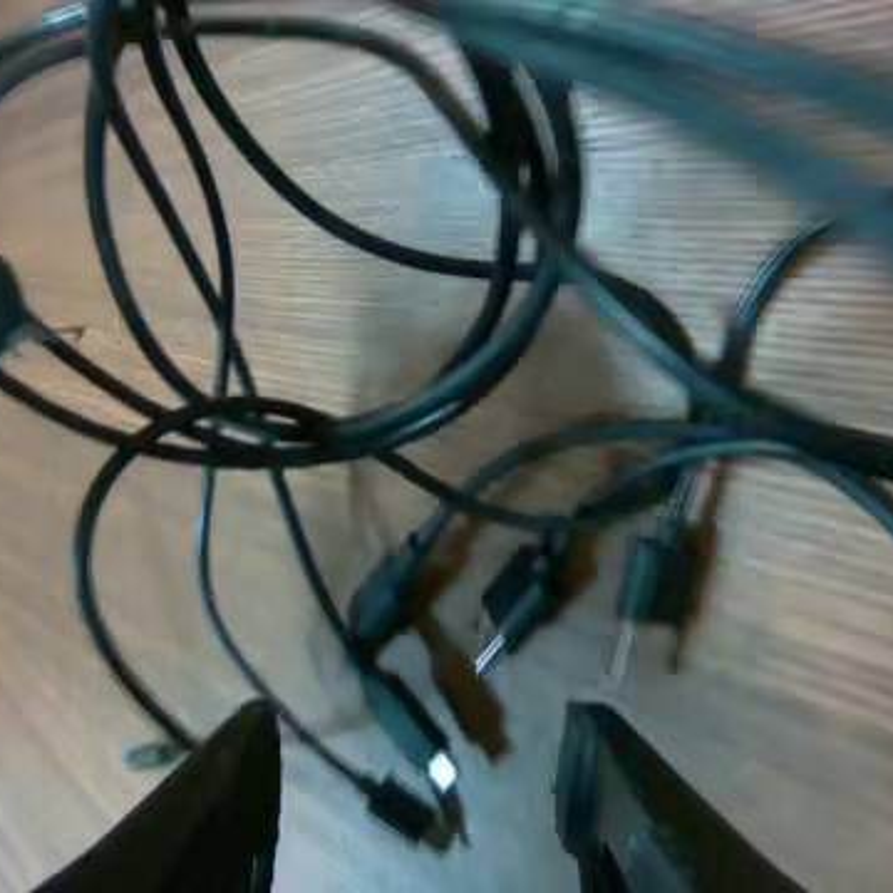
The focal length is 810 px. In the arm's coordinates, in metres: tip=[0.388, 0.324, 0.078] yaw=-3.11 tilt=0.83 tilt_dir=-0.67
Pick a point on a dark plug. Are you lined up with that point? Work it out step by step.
Dark plug: at (529, 581)
Going straight down, the gripper lands at: (708, 642)
Gap right in the picture: about -0.041 m
Gap up in the picture: about 0.009 m
Picture right, in the arm's axes = (cos(yaw), sin(yaw)) = (cos(-3.11), sin(-3.11)) = (-1.000, -0.032)
Picture up, in the arm's axes = (-sin(yaw), cos(yaw)) = (0.032, -1.000)
Move = gap right * picture right + gap up * picture up = -0.041 * (-1.000, -0.032) + 0.009 * (0.032, -1.000) = (0.041, -0.008) m
Goal = tip + move = (0.388, 0.324) + (0.041, -0.008) = (0.429, 0.316) m
Distance to move = sqrt(0.041^2 + (-0.008)^2) = 0.042 m
Lined up (within 0.02 m)? 0.042 >= 0.02, so no
